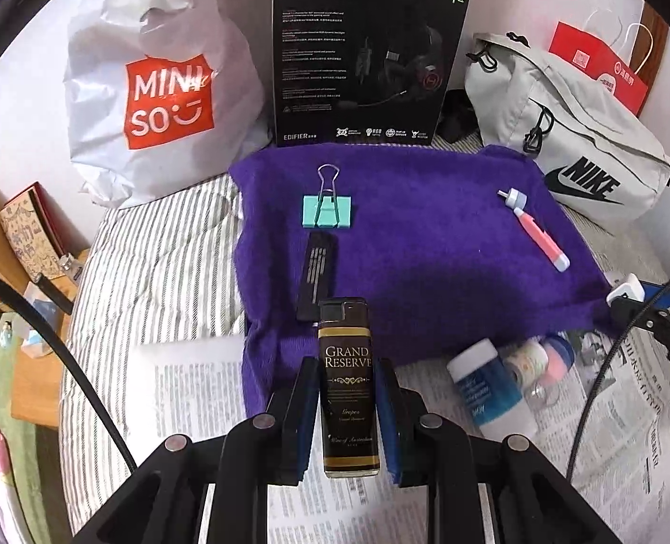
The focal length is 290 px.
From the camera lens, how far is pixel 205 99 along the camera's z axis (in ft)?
0.66

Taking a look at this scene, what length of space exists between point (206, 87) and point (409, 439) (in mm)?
266

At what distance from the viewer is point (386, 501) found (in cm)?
13.6

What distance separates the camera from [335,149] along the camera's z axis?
0.915 ft

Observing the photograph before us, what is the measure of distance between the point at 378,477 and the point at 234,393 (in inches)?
4.28

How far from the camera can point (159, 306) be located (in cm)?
21.1

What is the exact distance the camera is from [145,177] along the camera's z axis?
0.810ft

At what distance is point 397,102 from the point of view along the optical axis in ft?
1.01

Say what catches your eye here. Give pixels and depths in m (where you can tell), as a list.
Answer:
- pink jar [556, 363]: 0.172 m
- red paper bag [602, 75]
- grey Nike bag [573, 153]: 0.254 m
- small jar [528, 366]: 0.162 m
- white Miniso bag [161, 86]: 0.176 m
- purple towel [421, 247]: 0.248 m

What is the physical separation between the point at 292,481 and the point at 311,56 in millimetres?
341

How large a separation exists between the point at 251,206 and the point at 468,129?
14.69 inches

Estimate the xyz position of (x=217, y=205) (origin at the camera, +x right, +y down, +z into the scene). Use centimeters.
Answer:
(-12.2, -7.0, 27.9)

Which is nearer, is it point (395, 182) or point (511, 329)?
point (511, 329)

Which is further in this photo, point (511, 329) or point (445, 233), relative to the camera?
point (445, 233)

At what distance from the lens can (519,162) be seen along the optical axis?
298 mm

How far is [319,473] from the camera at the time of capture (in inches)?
5.80

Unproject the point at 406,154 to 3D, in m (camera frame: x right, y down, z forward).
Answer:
(0.076, -0.127, 0.288)

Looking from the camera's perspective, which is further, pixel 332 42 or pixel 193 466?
pixel 332 42
